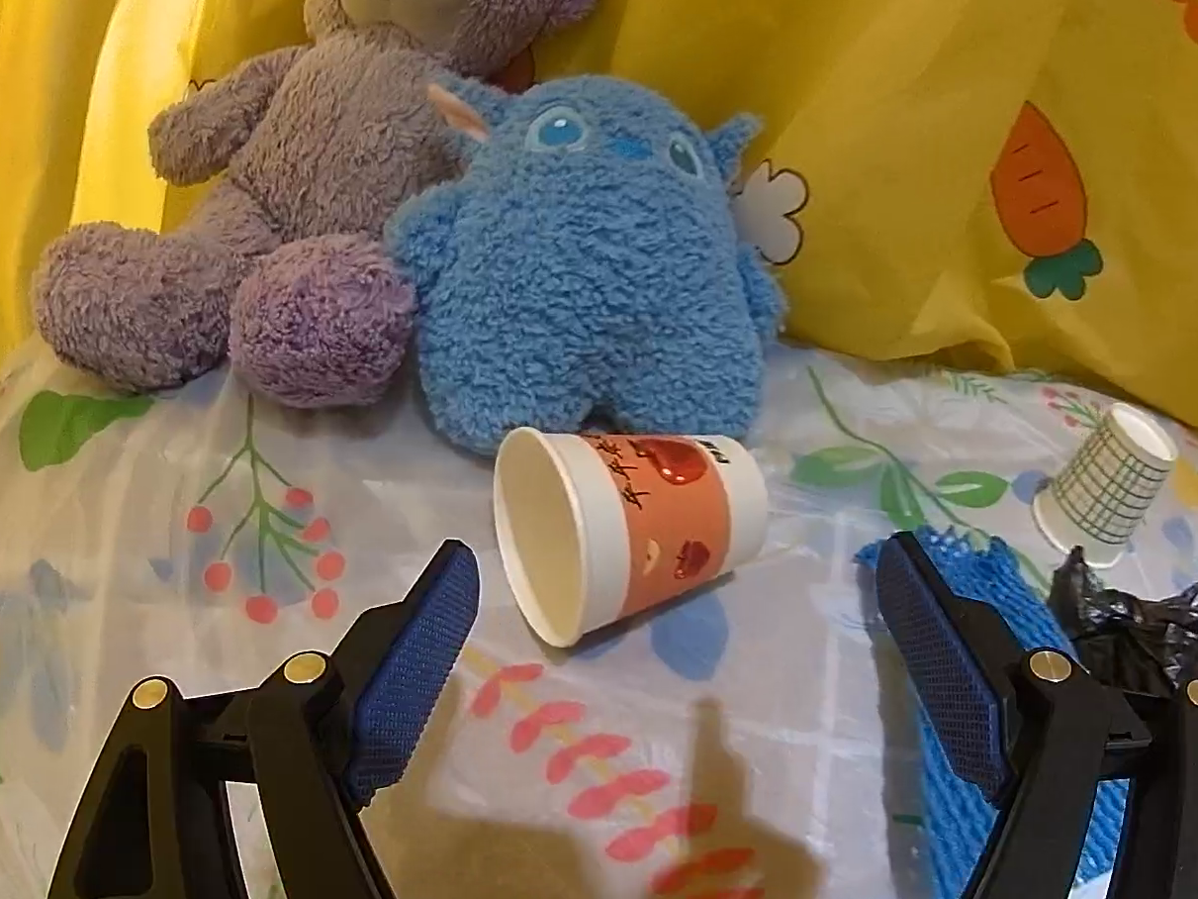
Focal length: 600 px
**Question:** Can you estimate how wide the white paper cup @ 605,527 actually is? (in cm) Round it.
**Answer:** 6 cm wide.

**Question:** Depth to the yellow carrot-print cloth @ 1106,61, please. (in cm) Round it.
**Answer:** Estimated at 29 cm.

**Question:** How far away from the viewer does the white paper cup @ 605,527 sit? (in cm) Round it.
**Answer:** Estimated at 17 cm.

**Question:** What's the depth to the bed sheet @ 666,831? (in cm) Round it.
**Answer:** Its depth is about 15 cm.

